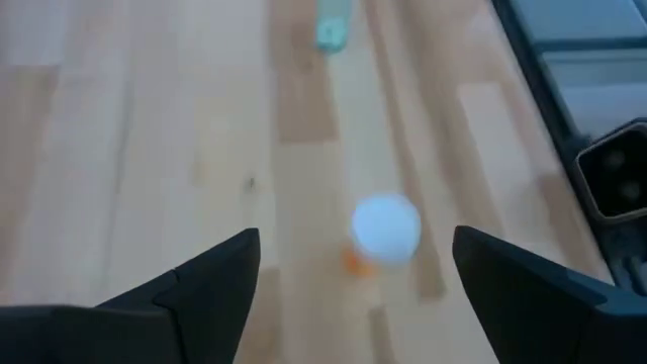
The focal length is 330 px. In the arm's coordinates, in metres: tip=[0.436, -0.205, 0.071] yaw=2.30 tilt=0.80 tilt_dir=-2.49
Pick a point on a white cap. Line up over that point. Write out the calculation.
White cap: at (385, 215)
Going straight down, the gripper lands at: (351, 250)
Offset right in the image ≈ 0.012 m
Offset up in the image ≈ 0.012 m
Image right, in the arm's axes = (cos(yaw), sin(yaw)) = (cos(2.30), sin(2.30)) = (-0.666, 0.746)
Image up, in the arm's axes = (-sin(yaw), cos(yaw)) = (-0.746, -0.666)
Move = offset right × image right + offset up × image up = 0.012 × (-0.666, 0.746) + 0.012 × (-0.746, -0.666) = (-0.017, 0.001) m
New position = tip + move = (0.436, -0.205) + (-0.017, 0.001) = (0.419, -0.204) m
Length of the move = √((-0.017)² + 0.001²) = 0.017 m
Lined up already (within 0.02 m)? 0.017 < 0.02, so yes
